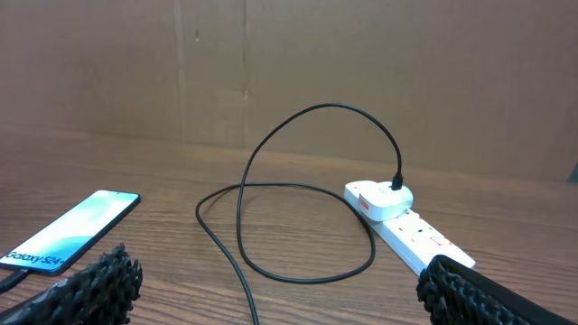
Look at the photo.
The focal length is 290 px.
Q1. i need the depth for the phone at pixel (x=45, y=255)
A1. ~330 millimetres

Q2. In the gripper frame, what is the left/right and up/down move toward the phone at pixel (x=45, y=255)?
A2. 275 millimetres to the left, then 164 millimetres down

